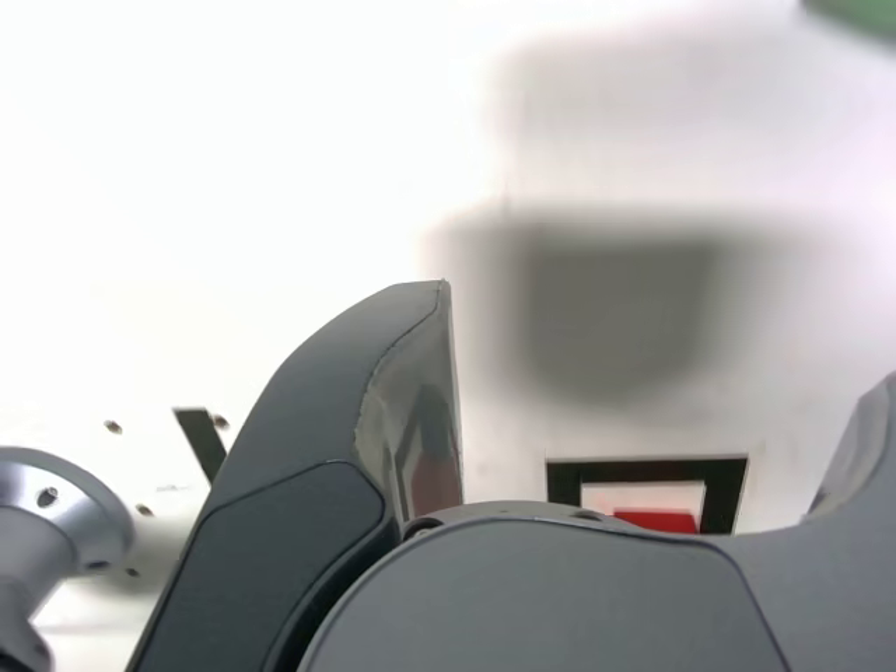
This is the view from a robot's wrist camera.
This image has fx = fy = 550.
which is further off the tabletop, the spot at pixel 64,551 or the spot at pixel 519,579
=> spot at pixel 519,579
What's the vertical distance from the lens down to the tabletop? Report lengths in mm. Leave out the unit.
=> 207
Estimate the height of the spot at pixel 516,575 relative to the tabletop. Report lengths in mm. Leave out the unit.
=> 171
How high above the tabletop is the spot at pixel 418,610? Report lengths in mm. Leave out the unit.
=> 175
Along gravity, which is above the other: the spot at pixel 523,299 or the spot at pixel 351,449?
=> spot at pixel 351,449
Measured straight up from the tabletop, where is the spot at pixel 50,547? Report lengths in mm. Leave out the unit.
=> 33
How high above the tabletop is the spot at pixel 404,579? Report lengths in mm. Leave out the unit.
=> 172
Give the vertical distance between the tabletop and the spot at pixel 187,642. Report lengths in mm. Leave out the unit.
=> 178
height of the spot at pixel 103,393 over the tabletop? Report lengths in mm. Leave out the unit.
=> 0
